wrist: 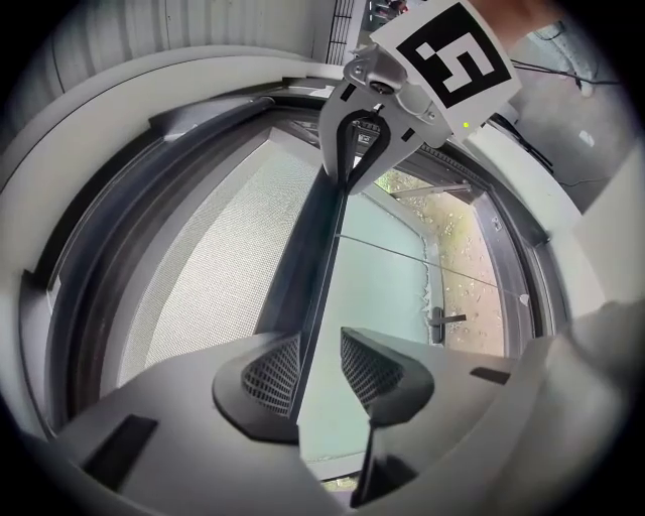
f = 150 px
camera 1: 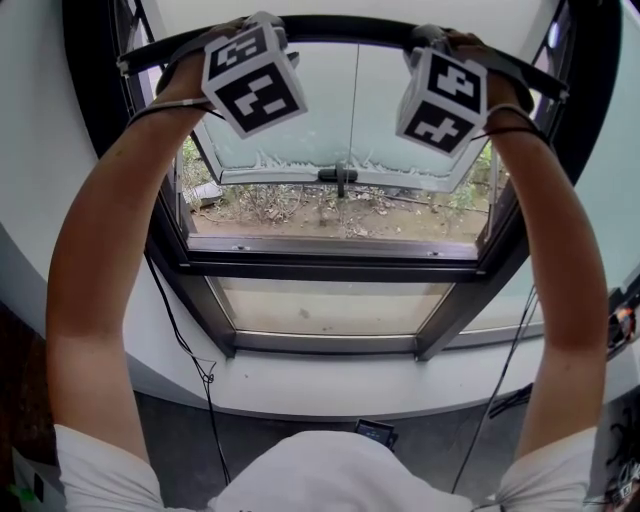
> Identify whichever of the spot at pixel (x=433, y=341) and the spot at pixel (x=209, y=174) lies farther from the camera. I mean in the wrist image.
spot at pixel (x=433, y=341)
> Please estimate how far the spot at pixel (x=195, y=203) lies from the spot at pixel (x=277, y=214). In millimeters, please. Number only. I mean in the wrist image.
172
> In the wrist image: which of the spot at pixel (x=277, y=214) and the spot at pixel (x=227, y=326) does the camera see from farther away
spot at pixel (x=277, y=214)
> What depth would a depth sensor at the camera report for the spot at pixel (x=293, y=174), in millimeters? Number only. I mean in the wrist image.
400
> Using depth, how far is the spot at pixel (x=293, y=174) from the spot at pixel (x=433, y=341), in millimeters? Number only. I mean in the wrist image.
684
